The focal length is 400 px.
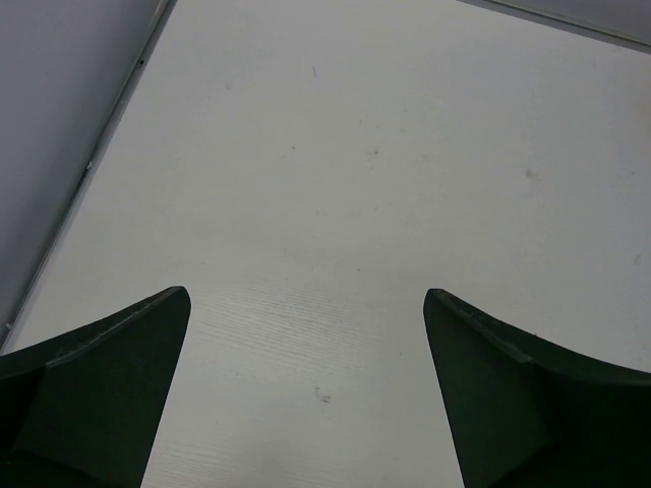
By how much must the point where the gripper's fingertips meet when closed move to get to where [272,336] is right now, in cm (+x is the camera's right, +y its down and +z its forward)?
(-4.1, 6.4, 22.9)

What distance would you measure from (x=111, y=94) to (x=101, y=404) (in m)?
0.479

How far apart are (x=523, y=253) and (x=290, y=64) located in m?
0.349

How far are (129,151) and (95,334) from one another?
385mm

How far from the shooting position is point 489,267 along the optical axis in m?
0.421

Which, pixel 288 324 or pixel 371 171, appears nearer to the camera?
pixel 288 324

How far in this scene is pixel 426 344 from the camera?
15.34 inches

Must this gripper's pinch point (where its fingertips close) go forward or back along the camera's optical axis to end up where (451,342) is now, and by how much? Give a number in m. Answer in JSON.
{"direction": "back", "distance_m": 0.031}

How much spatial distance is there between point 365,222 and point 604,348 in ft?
0.915

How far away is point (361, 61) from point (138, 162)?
11.48 inches

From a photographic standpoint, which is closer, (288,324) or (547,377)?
(547,377)

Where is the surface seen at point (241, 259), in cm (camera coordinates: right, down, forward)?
(-7.9, 0.9, 39.9)

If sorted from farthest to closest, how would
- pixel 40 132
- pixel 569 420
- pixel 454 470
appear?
pixel 40 132
pixel 454 470
pixel 569 420

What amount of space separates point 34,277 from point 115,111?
19.9 cm

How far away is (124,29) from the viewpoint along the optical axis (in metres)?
0.477

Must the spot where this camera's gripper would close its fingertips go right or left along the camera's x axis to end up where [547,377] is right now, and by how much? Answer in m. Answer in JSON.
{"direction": "right", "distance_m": 0.045}

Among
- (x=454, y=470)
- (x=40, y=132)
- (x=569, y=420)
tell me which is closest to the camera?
(x=569, y=420)

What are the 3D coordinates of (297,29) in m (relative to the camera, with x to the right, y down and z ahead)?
(-0.030, -0.280, 0.500)

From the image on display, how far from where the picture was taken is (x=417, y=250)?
0.420 m

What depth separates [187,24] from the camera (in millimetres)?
488

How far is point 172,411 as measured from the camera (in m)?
0.349

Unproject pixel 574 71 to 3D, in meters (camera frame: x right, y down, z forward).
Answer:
(0.340, -0.240, 0.527)

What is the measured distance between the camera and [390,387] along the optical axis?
373mm

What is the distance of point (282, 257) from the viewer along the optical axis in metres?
0.403

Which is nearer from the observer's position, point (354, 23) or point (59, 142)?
point (59, 142)

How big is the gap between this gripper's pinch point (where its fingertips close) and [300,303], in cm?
24.4

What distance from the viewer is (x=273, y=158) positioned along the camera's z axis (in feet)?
1.437
